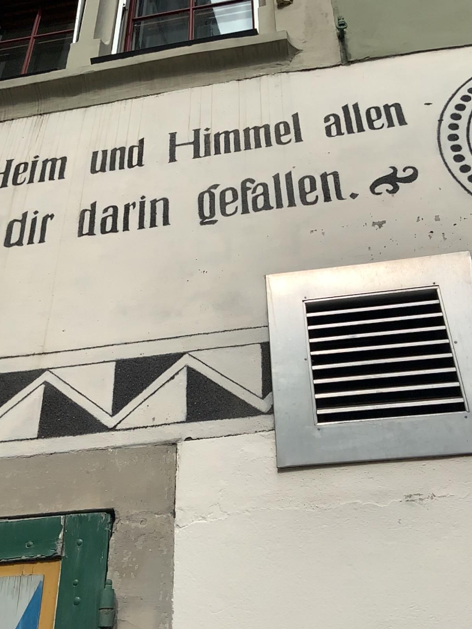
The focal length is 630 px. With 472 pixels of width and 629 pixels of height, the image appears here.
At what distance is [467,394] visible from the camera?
4.88 ft

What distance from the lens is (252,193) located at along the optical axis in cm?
195

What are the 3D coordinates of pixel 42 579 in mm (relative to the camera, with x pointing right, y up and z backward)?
(-452, -621, -1490)

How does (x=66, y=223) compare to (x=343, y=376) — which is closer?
(x=343, y=376)

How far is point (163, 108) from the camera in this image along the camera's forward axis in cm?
226

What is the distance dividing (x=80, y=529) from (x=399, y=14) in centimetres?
201

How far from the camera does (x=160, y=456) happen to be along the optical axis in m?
1.59

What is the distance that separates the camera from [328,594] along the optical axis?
1342 mm

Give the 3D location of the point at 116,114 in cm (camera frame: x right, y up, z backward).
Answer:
(-44, 73, -230)

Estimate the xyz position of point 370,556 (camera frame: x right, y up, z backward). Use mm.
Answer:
(289, -523, -1362)

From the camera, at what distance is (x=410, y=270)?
5.59 ft

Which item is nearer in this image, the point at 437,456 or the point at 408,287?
the point at 437,456

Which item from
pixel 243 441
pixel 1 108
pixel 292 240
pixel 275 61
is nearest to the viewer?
pixel 243 441

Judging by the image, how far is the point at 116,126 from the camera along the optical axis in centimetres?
226

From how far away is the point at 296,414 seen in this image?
154 cm

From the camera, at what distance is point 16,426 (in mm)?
1706

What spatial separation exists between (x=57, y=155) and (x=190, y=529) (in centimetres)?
141

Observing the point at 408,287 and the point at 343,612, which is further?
the point at 408,287

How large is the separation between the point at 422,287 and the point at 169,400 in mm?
742

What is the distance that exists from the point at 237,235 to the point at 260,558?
92cm

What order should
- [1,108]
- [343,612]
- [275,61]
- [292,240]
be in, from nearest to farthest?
[343,612]
[292,240]
[275,61]
[1,108]

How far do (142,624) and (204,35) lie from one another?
242 centimetres

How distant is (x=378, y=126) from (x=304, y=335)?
0.78 meters
